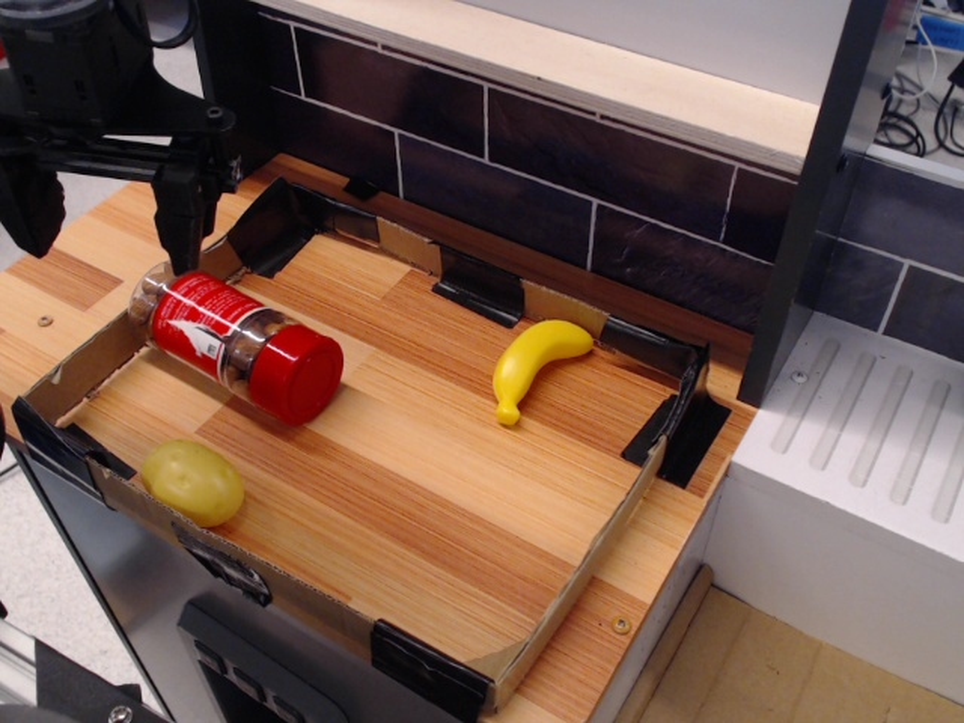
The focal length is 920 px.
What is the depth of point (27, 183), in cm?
33.1
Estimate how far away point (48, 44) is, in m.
0.271
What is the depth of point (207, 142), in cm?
31.6
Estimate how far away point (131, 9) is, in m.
0.300
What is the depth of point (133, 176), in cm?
31.9
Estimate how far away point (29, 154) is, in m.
0.315
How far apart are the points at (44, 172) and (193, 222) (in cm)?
6.6
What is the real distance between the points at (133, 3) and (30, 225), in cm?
9.0
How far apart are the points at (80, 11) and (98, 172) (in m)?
0.071
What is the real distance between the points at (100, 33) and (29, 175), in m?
0.075
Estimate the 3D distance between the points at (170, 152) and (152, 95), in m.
0.020
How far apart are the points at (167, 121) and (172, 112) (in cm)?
0.5
